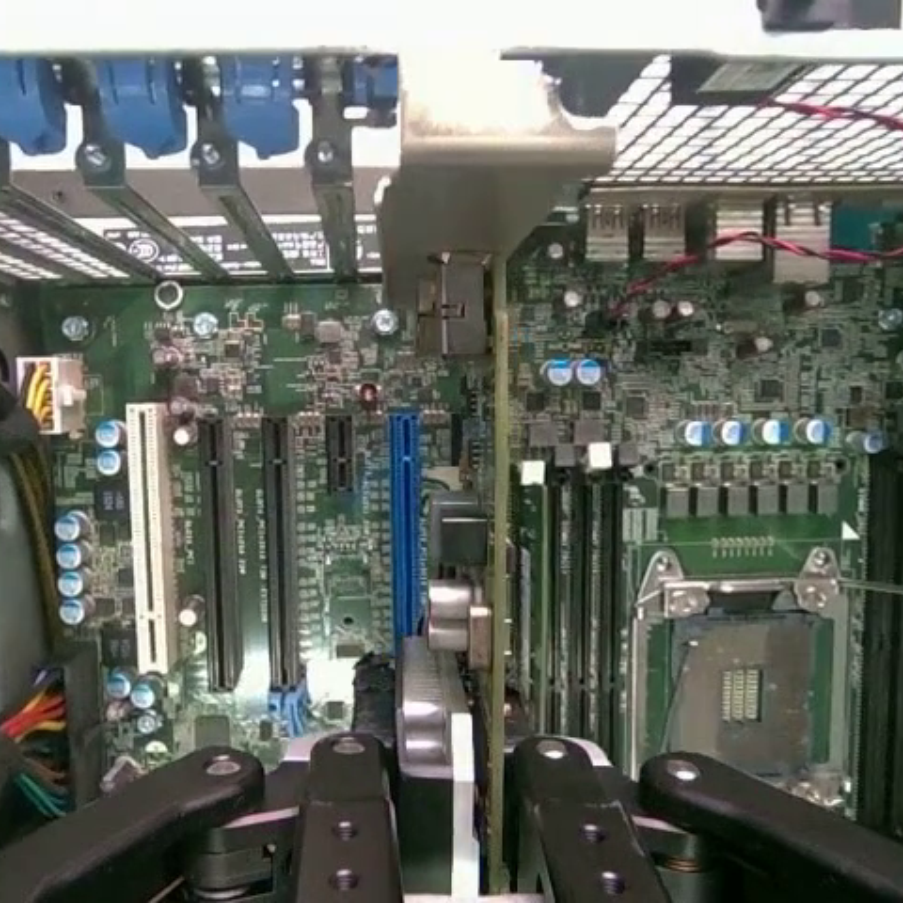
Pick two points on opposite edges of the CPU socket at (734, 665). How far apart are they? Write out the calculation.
Real span ≈ 7.6 cm
Opposite edges: (631, 665), (845, 665)
Span in pixels = 845 - 631 = 214 px
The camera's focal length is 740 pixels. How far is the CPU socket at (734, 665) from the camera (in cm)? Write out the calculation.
Depth = focal length * real span / span in pixels = 740 * 7.6 / 214 = 26.3 cm
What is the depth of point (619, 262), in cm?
22.9
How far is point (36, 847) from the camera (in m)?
0.080
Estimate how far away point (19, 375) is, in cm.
21.6
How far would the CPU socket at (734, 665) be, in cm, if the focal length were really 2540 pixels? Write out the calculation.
Depth = focal length * real span / span in pixels = 2540 * 7.6 / 214 = 90.2 cm
